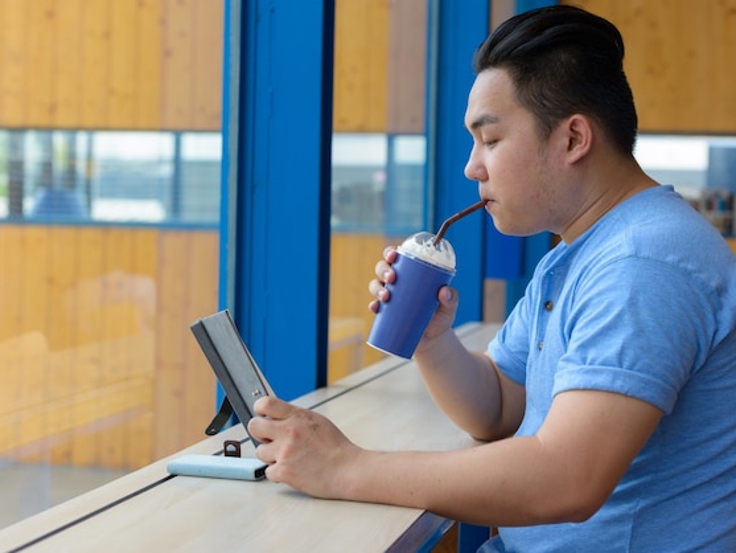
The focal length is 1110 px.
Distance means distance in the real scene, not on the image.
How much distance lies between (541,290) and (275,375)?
786mm

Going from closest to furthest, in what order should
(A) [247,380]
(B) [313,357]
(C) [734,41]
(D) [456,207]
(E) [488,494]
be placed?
(E) [488,494]
(A) [247,380]
(B) [313,357]
(D) [456,207]
(C) [734,41]

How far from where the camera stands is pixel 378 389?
2264mm

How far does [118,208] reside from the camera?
5.26 feet

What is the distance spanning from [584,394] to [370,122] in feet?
6.41

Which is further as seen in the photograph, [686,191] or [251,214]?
[686,191]

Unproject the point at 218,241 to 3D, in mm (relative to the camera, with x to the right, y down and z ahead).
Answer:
(-275, -64, 2051)

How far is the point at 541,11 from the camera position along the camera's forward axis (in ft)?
5.01

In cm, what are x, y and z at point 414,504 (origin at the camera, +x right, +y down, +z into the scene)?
(5, 26, 129)

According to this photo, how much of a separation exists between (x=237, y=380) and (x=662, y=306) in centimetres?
57

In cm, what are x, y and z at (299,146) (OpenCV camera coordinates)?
(-13, -25, 211)

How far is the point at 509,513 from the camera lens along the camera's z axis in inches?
48.5

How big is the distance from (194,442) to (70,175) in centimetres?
57

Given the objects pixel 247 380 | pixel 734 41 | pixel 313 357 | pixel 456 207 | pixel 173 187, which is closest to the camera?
pixel 247 380

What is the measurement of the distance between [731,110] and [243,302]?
4.22m

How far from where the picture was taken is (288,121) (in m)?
2.11

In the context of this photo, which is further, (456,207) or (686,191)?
(686,191)

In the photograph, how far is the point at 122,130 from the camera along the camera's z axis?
5.16ft

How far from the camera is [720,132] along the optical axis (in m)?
5.73

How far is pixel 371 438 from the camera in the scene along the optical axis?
175 centimetres

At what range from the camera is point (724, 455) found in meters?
1.35

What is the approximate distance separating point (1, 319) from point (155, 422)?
51 centimetres
